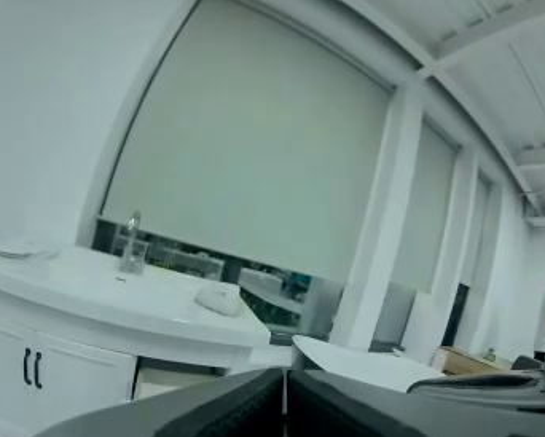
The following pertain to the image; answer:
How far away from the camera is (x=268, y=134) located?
4.558 ft

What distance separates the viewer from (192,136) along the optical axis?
1.237 metres

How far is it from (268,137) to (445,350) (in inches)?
80.47

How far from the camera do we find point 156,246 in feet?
5.775

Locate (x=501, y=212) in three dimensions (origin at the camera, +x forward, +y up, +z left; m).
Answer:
(2.194, 0.155, -2.686)

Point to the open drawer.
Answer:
[171, 378]

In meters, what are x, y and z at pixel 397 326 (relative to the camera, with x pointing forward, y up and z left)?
(2.018, -1.026, -1.226)

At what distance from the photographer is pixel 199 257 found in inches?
71.88

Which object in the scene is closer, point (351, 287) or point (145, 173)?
point (145, 173)

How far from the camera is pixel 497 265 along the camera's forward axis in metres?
2.146

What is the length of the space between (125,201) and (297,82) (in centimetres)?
123.5

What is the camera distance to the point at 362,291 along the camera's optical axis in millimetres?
1447

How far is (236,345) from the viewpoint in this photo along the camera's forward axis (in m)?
0.642

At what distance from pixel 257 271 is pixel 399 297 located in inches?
53.68

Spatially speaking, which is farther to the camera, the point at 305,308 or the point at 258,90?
the point at 305,308

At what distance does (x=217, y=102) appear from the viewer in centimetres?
128.7

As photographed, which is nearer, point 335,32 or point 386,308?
point 335,32

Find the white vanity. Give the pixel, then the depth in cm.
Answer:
(72, 300), 46.6 cm

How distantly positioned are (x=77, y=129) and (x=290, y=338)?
1.758 meters
